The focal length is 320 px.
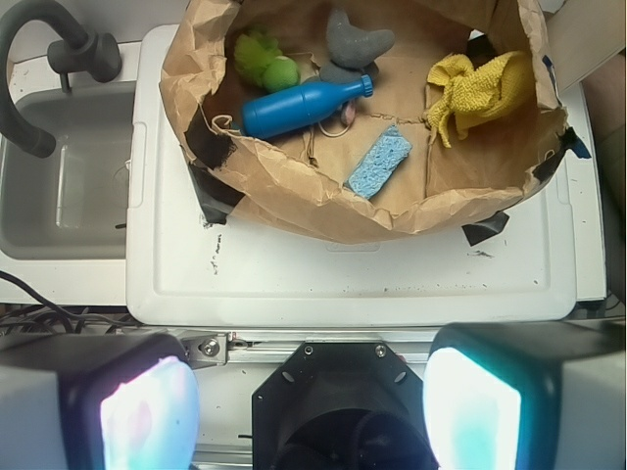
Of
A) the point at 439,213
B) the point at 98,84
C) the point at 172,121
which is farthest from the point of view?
the point at 98,84

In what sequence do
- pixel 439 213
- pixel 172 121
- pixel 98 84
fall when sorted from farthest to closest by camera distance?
1. pixel 98 84
2. pixel 172 121
3. pixel 439 213

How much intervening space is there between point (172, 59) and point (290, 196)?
0.409ft

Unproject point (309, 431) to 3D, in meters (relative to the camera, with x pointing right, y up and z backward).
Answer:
(0.007, -0.126, -0.207)

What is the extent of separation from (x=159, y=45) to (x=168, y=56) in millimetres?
149

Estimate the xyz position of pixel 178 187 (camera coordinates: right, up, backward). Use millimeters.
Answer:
(-112, 49, -300)

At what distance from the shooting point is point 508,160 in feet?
0.876

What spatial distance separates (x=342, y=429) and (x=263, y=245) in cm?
15.8

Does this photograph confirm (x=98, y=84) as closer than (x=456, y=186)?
No

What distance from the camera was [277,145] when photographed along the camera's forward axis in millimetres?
289

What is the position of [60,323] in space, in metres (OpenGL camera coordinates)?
(-0.238, -0.084, -0.307)

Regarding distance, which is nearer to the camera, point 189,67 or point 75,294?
point 189,67

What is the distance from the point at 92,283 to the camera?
30.8 cm

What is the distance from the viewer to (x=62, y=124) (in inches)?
14.21

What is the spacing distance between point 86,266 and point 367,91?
31.1 cm

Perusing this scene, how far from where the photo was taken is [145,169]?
0.303 metres

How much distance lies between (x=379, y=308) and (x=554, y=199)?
0.194m

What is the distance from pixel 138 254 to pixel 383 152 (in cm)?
23.6

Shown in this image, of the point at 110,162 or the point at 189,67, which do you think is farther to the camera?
the point at 110,162

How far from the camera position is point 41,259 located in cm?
31.8

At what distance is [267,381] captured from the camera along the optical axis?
10.64 inches

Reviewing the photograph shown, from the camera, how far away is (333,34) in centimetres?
25.5

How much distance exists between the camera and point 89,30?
299 mm
